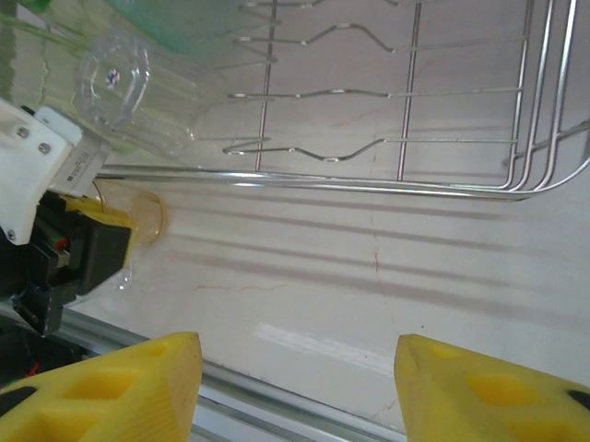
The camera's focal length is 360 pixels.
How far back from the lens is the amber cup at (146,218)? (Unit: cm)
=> 33.9 centimetres
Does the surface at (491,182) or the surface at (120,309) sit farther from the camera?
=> The surface at (120,309)
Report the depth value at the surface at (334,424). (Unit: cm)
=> 27.8 centimetres
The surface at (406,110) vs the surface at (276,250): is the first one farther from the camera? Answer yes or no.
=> No
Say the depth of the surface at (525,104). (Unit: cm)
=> 22.6 centimetres
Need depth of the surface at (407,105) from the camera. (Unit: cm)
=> 25.6 centimetres
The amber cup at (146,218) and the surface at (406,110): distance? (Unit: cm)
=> 24.6 centimetres
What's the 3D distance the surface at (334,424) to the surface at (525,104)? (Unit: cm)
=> 26.4 centimetres
